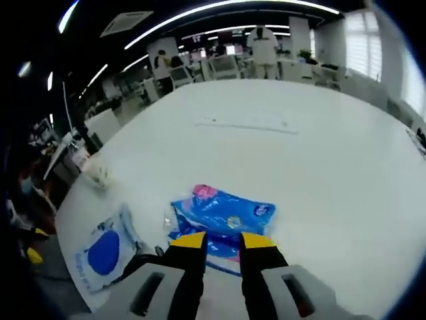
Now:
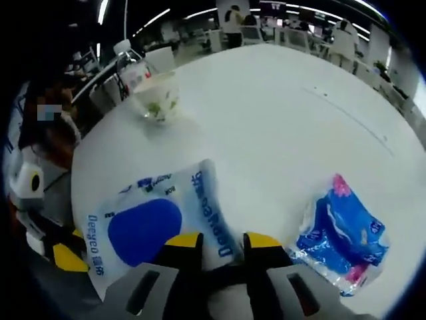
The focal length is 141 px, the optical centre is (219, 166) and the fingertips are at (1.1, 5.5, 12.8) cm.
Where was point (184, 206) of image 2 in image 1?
[118, 231]
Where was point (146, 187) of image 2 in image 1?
[101, 228]
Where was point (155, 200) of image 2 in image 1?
[106, 232]
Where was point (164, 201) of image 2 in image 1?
[110, 231]
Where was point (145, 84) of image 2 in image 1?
[87, 164]
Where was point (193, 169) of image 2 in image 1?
[119, 210]
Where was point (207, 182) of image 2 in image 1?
[124, 216]
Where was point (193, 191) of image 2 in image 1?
[120, 222]
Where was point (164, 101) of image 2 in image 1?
[100, 174]
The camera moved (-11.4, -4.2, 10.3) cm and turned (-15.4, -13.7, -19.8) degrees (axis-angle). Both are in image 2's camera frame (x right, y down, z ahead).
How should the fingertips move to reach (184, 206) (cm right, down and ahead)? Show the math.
Match in image 1: (118, 231)
Lens distortion: too large to triangulate
Estimated depth ≈ 14.0 cm
Right of the camera ≈ -3.6 cm
Down from the camera ≈ 4.2 cm
From the fingertips = (right, down, depth) − fingertips = (-3.6, 4.2, 14.0) − (1.1, 5.5, 12.8) = (-4.7, -1.3, 1.2) cm
Is that point where the fingertips would close? maybe
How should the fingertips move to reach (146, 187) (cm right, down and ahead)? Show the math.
Match in image 1: (101, 228)
Lens distortion: too large to triangulate
Estimated depth ≈ 16.3 cm
Right of the camera ≈ -9.4 cm
Down from the camera ≈ 2.7 cm
From the fingertips = (right, down, depth) − fingertips = (-9.4, 2.7, 16.3) − (1.1, 5.5, 12.8) = (-10.5, -2.8, 3.5) cm
Is that point where the fingertips would close? no
